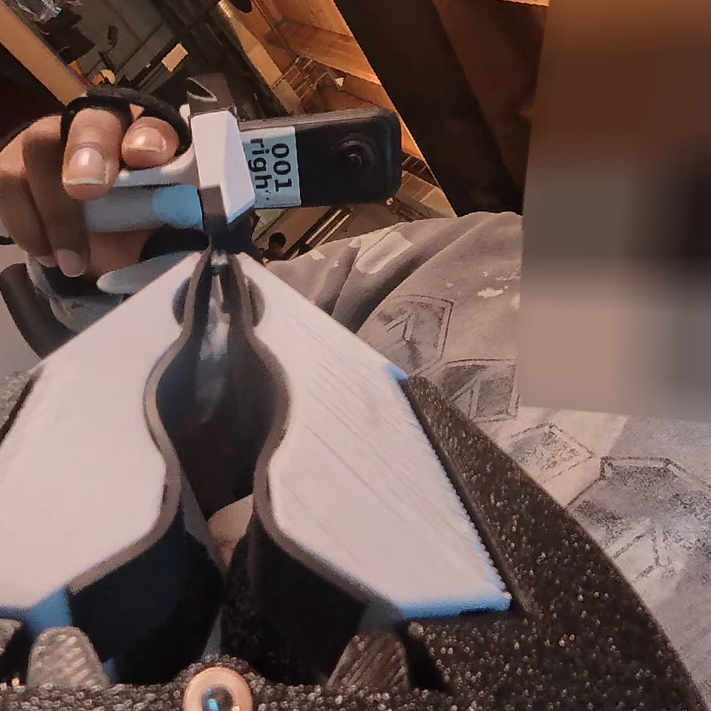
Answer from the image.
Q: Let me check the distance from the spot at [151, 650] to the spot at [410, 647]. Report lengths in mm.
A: ~220mm
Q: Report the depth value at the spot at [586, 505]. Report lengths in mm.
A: Around 302mm.
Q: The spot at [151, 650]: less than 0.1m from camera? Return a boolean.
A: False
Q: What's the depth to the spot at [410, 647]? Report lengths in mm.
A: That's 65mm.
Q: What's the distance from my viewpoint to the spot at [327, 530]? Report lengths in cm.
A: Maybe 7.4cm.
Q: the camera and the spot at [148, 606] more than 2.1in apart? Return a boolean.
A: True
